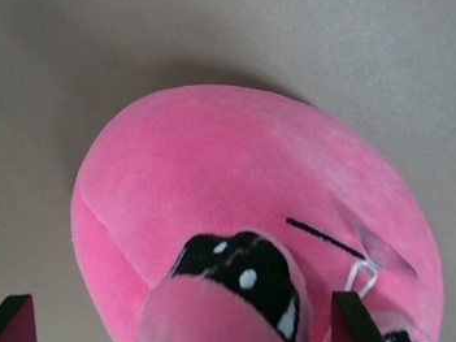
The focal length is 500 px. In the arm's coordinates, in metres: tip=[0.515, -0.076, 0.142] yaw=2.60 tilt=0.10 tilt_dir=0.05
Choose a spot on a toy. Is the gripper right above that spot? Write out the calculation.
Toy: pixel (230, 207)
Going straight down, the gripper lands at: (184, 302)
Error right in the picture ≈ 0.014 m
Error up in the picture ≈ 0.022 m
Picture right, in the arm's axes = (cos(yaw), sin(yaw)) = (cos(2.60), sin(2.60)) = (-0.857, 0.516)
Picture up, in the arm's axes = (-sin(yaw), cos(yaw)) = (-0.516, -0.857)
Move = error right × picture right + error up × picture up = 0.014 × (-0.857, 0.516) + 0.022 × (-0.516, -0.857) = (-0.023, -0.012) m
Goal = tip + move = (0.515, -0.076) + (-0.023, -0.012) = (0.492, -0.088) m
Length of the move = √((-0.023)² + (-0.012)²) = 0.026 m
Lined up (within 0.02 m)? 0.026 ≥ 0.02, so no
